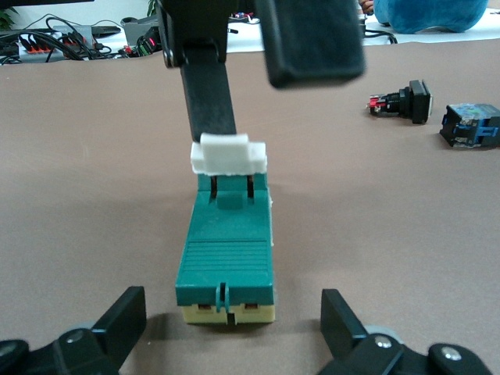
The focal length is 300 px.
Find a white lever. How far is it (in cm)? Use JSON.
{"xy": [229, 154], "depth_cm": 16.7}
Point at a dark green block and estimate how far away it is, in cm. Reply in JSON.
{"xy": [227, 249], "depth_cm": 14.6}
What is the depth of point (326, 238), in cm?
19.3
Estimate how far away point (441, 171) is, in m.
0.249
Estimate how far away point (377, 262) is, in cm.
17.5
